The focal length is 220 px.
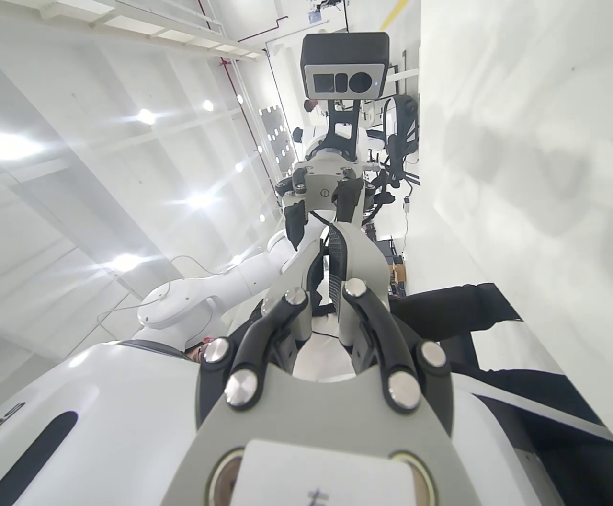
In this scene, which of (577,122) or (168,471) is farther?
(168,471)

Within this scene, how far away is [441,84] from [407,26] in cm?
297.6

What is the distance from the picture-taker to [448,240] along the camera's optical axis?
2.06 metres

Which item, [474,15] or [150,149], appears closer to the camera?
[474,15]

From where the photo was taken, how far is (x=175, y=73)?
14.678ft

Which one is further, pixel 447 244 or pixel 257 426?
pixel 447 244

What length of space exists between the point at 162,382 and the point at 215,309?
0.681 feet

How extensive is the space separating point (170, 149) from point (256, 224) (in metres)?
2.71

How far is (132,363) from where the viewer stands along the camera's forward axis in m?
0.30

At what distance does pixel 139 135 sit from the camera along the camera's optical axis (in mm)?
3834

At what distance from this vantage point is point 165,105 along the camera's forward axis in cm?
426.6

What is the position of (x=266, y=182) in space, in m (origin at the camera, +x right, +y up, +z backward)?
(-1.865, 1.719, -6.750)

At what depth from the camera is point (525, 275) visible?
178 millimetres

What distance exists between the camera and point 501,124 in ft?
0.60

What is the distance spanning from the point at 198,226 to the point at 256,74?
4.62m

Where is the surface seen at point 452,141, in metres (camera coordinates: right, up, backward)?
(0.165, 0.124, -0.275)

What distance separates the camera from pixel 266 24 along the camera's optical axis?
5293mm

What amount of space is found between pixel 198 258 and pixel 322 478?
17.980 ft

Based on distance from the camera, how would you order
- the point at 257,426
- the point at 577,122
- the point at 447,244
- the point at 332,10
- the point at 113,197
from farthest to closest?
the point at 332,10 → the point at 113,197 → the point at 447,244 → the point at 577,122 → the point at 257,426

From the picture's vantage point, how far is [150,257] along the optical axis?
13.556 feet

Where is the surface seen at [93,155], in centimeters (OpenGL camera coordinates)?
(-358.4, 124.9, -330.2)

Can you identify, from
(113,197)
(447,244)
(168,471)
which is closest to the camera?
(168,471)

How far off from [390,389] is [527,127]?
0.669 ft
